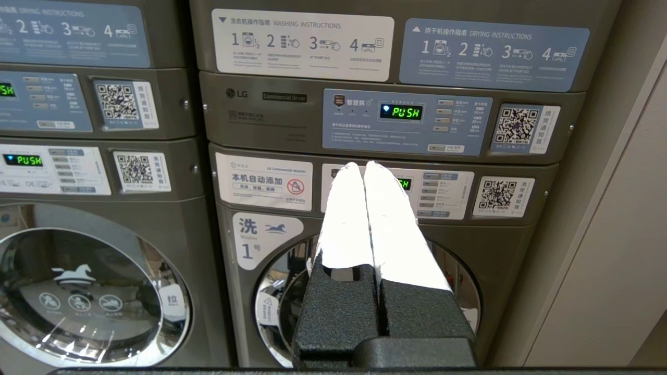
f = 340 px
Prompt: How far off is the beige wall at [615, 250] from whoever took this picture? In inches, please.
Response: ~27.3 inches

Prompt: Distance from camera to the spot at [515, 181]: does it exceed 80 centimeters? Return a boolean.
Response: False

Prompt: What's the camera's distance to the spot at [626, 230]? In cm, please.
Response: ~67.1 centimeters

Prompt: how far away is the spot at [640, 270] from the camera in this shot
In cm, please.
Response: ~71.0 centimeters

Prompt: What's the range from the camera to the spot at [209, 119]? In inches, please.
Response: ~24.6 inches

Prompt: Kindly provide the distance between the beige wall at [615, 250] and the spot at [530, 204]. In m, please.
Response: ~0.219 meters

